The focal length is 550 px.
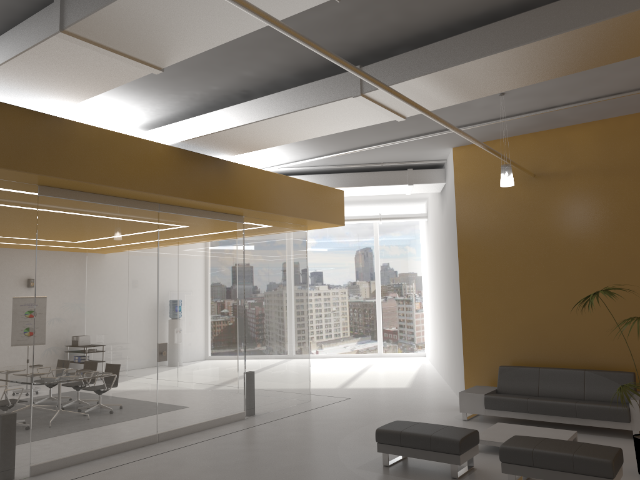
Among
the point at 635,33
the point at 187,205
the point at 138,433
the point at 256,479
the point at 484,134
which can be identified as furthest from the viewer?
the point at 484,134

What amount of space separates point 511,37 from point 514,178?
459cm

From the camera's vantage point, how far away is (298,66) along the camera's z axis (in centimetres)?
627

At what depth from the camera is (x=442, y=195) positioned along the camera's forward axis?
11668 mm

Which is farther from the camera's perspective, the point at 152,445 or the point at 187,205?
the point at 187,205

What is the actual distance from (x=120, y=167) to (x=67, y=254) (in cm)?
124

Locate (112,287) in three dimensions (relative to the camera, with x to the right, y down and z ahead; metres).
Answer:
(-2.68, 0.62, 7.16)

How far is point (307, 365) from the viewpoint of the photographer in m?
10.3

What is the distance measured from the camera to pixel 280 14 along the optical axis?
14.3 feet

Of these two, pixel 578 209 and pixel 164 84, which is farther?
pixel 578 209

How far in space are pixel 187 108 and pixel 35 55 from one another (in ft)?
8.78

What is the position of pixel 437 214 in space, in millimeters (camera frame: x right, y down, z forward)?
(2696, -597, 12751)

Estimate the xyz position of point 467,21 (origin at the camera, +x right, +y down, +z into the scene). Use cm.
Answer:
(142, -210, 534)

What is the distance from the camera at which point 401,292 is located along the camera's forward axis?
1767 cm

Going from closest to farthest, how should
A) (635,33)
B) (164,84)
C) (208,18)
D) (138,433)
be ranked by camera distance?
(208,18) → (635,33) → (164,84) → (138,433)

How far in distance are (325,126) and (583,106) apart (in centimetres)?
381

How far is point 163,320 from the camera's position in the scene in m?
7.76

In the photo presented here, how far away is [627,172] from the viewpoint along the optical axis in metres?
8.22

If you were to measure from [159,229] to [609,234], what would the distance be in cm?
662

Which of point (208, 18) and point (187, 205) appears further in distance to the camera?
point (187, 205)

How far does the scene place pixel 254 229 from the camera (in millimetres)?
9425

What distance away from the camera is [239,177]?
8.50 m

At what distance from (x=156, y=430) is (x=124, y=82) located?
4611mm
